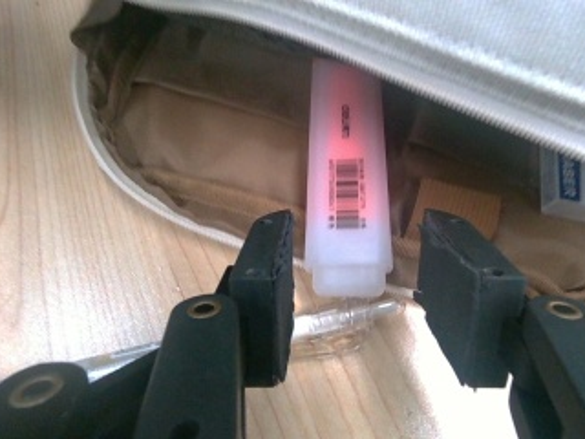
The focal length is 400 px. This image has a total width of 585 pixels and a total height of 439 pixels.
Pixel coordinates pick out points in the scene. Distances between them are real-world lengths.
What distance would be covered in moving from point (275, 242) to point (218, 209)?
6.3 centimetres

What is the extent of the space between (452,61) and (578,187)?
0.244ft

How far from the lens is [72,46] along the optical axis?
18.3 centimetres

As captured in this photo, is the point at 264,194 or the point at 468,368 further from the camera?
the point at 264,194

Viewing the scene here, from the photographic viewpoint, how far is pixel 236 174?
0.144 meters

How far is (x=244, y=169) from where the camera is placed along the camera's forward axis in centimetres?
14.4

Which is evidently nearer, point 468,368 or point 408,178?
point 468,368

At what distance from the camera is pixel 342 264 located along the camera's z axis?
0.103 m

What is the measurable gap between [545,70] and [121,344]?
0.140 metres

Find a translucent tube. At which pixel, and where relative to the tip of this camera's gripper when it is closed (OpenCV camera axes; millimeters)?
(348, 172), offset (-1, -20, 6)

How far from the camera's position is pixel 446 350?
80mm

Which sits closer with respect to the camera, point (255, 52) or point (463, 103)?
point (463, 103)

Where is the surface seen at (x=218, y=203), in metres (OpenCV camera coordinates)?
(-0.026, -0.005, 0.141)

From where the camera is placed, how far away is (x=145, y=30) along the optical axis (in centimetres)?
15.9

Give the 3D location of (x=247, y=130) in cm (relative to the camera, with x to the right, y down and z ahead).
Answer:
(-1.6, -3.3, 15.0)

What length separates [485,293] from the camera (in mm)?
67

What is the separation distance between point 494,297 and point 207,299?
0.051m

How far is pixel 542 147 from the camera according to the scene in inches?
4.95
